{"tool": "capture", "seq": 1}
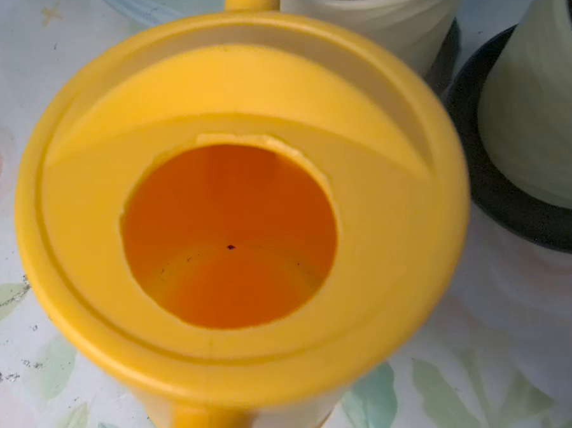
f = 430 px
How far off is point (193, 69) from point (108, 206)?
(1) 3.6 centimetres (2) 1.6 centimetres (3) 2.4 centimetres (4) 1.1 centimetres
(1)
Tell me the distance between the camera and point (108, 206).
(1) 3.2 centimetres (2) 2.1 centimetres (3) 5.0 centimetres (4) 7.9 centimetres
(4)
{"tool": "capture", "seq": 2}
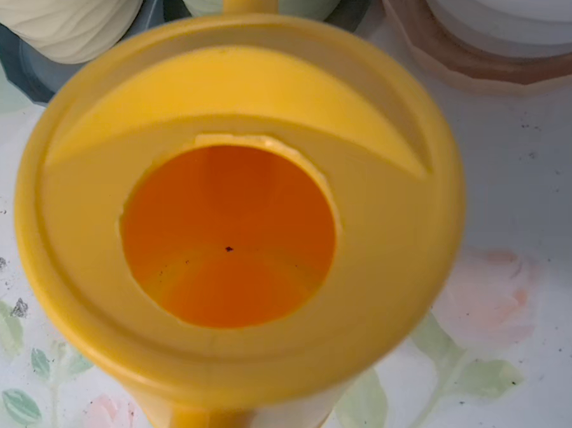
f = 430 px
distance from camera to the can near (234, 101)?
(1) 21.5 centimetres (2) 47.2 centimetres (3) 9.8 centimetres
(3)
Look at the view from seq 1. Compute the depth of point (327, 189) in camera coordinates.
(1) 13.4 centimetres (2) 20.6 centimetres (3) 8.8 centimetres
(3)
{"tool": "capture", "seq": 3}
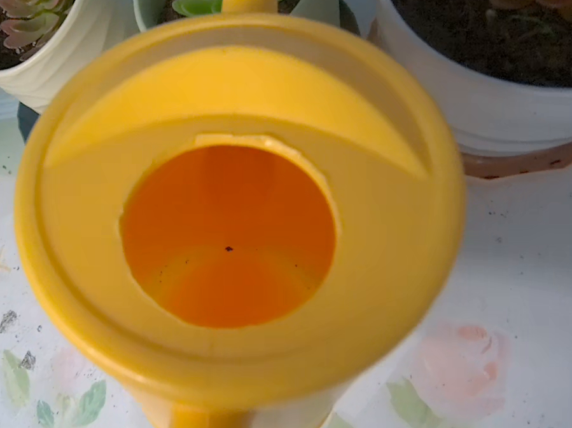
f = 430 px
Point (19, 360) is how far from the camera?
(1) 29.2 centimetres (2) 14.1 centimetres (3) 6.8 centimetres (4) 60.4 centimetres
(1)
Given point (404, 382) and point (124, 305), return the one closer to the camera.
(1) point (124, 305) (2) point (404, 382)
(1)
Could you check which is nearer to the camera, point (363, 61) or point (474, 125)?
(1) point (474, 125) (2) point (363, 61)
(2)
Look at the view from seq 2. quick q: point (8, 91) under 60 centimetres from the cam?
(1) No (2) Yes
(2)
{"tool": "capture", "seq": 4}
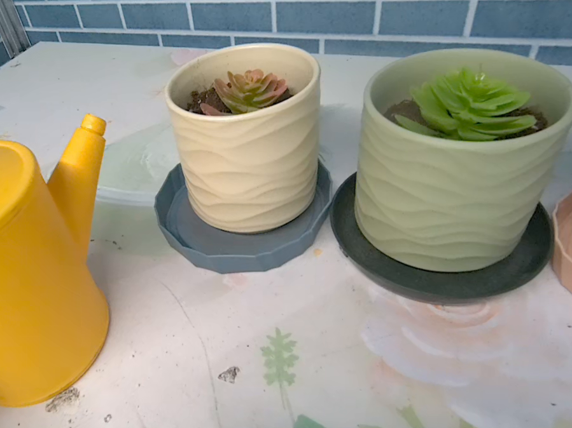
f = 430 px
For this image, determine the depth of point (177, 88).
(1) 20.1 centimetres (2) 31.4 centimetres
(2)
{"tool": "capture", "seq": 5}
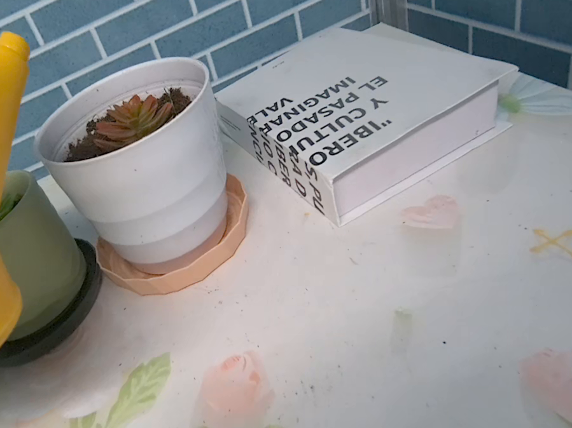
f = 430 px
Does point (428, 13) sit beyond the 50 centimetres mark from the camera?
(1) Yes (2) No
(1)
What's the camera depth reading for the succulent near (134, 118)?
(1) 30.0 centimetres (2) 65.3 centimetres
(1)
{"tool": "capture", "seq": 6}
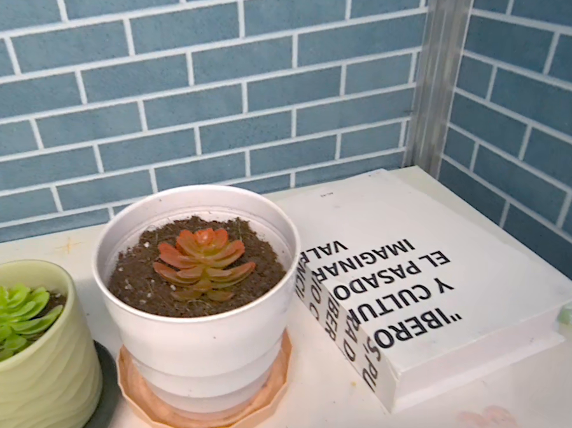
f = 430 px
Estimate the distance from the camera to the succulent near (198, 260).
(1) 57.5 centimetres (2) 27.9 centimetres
(2)
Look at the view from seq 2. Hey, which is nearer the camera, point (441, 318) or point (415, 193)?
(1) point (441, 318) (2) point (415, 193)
(2)
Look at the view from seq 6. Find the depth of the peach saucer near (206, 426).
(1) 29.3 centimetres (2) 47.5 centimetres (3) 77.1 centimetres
(1)
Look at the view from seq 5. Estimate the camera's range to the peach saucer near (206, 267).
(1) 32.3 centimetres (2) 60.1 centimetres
(1)
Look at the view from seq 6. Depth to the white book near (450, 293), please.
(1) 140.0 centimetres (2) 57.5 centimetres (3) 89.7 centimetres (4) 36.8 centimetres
(4)
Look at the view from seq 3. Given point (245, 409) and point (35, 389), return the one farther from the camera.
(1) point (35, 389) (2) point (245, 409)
(1)
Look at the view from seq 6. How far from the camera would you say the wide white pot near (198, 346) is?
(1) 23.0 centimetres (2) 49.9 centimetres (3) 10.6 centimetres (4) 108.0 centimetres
(1)
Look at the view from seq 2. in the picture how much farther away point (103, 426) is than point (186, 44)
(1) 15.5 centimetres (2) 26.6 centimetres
(1)
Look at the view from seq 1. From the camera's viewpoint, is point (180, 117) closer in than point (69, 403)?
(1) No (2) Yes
(2)
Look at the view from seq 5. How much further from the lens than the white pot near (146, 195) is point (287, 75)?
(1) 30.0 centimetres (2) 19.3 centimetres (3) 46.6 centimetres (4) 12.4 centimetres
(2)
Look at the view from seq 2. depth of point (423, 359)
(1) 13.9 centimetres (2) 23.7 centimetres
(2)
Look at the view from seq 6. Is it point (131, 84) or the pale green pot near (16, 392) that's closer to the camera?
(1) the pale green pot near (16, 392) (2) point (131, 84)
(1)
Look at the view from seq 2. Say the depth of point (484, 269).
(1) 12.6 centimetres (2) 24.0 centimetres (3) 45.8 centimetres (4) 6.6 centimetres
(2)
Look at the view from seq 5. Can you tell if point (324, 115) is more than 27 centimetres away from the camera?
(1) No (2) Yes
(2)
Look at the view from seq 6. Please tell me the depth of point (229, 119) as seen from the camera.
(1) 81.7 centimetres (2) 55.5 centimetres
(2)
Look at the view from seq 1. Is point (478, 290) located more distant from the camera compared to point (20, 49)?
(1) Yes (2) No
(2)
